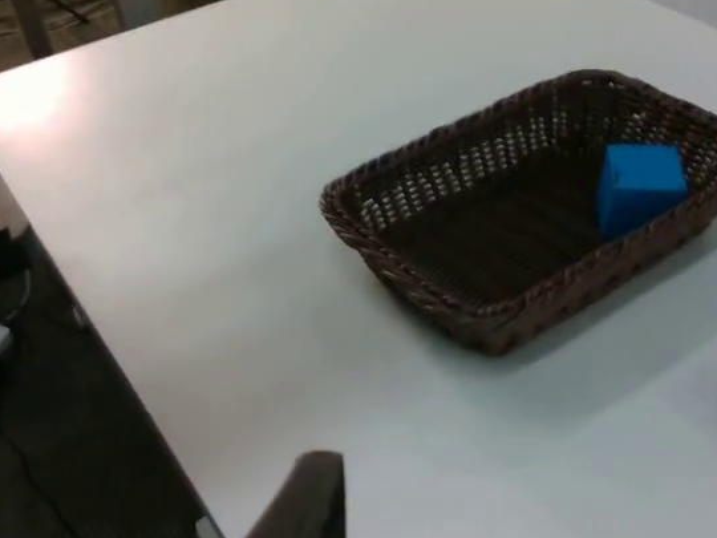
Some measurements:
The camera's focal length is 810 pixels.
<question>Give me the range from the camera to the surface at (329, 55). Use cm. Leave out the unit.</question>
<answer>87.7</answer>
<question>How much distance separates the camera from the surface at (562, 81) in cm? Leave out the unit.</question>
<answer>68.8</answer>
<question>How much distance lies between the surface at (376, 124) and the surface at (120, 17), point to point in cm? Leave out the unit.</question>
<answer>68.9</answer>
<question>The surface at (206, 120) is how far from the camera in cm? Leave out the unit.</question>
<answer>79.4</answer>
